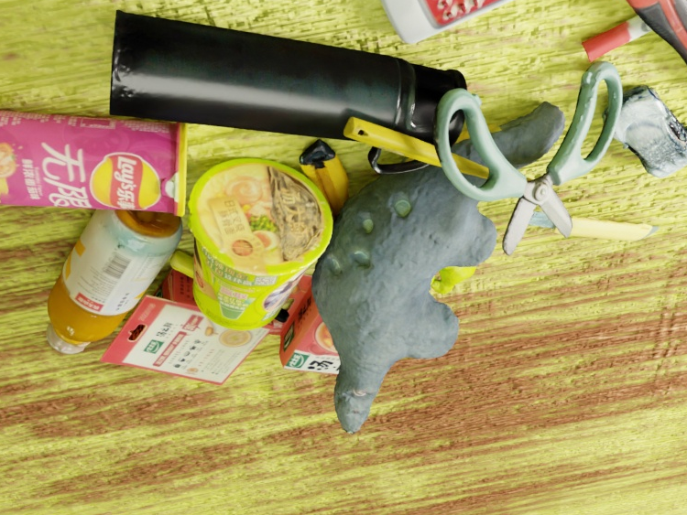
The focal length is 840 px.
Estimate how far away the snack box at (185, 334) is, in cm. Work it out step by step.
Opposite edges: (101, 360), (268, 330)
True size across the view: about 16.1 cm
Size in the image = sqrt((268 - 101)^2 + (360 - 330)^2) = 170 px
Depth = focal length * true size / size in the image = 840 * 16.1 / 170 = 79.6 cm
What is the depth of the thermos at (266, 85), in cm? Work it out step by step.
Opposite edges: (115, 34), (464, 88)
True size across the view: about 25.0 cm
Size in the image = sqrt((464 - 115)^2 + (88 - 34)^2) = 353 px
Depth = focal length * true size / size in the image = 840 * 25.0 / 353 = 59.5 cm
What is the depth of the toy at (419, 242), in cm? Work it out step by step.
Opposite edges: (511, 121), (354, 433)
True size across the view: about 29.7 cm
Size in the image = sqrt((511 - 354)^2 + (433 - 121)^2) = 349 px
Depth = focal length * true size / size in the image = 840 * 29.7 / 349 = 71.5 cm
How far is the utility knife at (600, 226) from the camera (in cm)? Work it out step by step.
Opposite edges: (530, 220), (650, 236)
True size across the view: about 10.8 cm
Size in the image = sqrt((650 - 530)^2 + (236 - 220)^2) = 121 px
Depth = focal length * true size / size in the image = 840 * 10.8 / 121 = 75.0 cm
